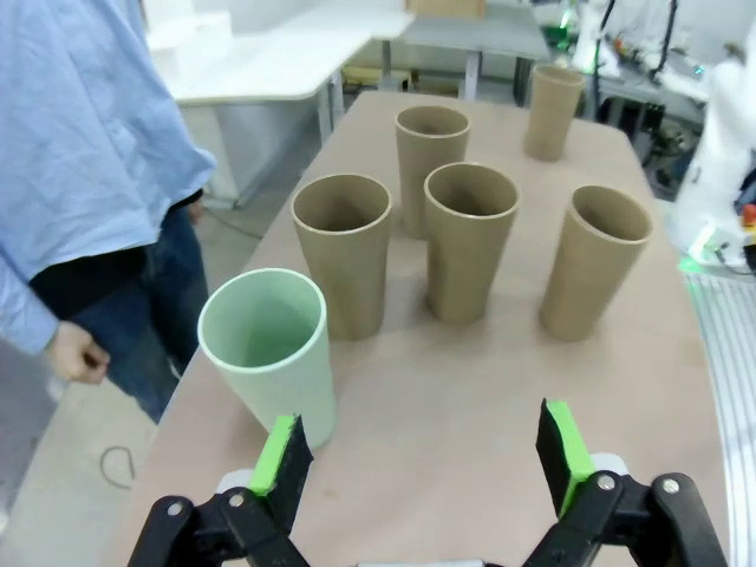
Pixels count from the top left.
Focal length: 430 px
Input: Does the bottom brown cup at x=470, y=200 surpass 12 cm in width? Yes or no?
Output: no
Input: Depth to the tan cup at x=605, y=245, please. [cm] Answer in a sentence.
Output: From the lens, the tan cup at x=605, y=245 is about 33.0 cm away.
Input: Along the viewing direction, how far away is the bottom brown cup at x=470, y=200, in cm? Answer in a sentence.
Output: Measured from the camera, the bottom brown cup at x=470, y=200 is 42.2 cm away.
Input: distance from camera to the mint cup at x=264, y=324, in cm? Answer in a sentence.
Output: From the lens, the mint cup at x=264, y=324 is about 32.3 cm away.
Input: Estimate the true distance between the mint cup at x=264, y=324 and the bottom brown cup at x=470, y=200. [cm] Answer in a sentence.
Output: The bottom brown cup at x=470, y=200 lies at a distance from the mint cup at x=264, y=324 of about 23.8 cm.
